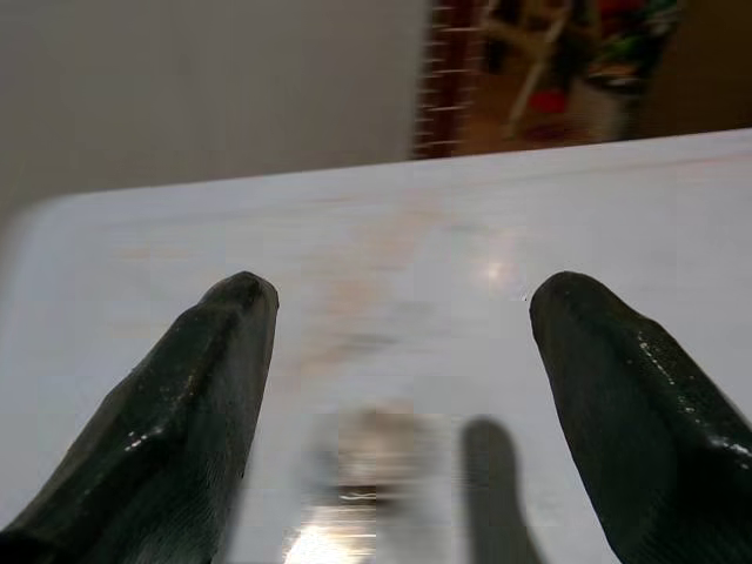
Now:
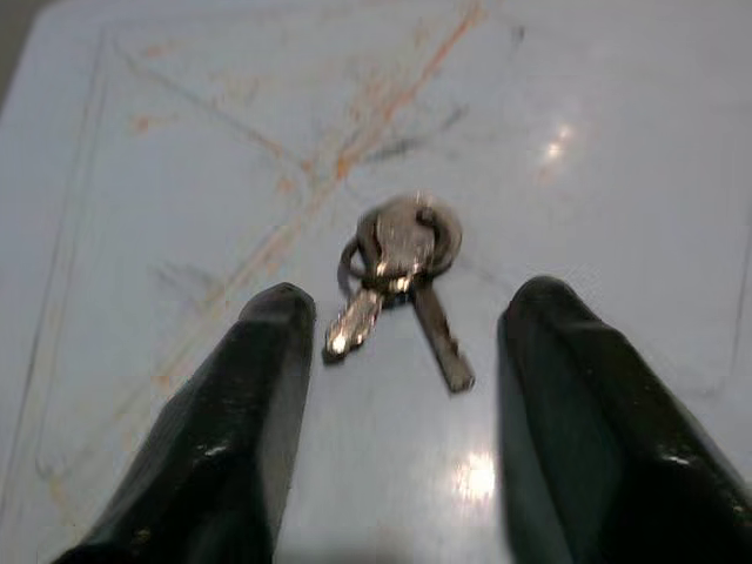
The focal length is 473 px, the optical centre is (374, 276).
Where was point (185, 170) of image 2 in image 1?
hidden
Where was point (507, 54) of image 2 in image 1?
[453, 252]
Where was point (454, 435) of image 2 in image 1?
out of view
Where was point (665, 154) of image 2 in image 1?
hidden
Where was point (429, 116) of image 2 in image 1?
[397, 313]
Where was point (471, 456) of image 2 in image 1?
out of view
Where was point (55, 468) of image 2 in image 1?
out of view
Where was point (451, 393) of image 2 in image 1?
out of view
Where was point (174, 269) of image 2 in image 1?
hidden
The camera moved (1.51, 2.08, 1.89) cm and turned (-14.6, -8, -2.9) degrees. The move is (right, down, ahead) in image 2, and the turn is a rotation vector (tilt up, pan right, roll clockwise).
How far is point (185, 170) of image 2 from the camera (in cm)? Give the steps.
Same point in image 1: hidden, so can't triangulate
Depth ≈ 13.3 cm
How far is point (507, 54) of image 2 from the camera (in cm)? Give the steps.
Same point in image 1: (453, 252)
Lens distortion: small
Corrected for the turn = (453, 252) rotated by (14.6, 8, 2.9) degrees = (533, 130)
Disparity in y = 130 - 54 = 76 px
Pixels from centre = 130 - 276 = -146 px
Depth = (focal length * move down - pixels from centre * move ahead) / disparity = (473 * 2.08 - (-146) * 1.89) / 76 = (983.84 - (-275.94)) / 76 = 1259.78 / 76 = 16.6 cm
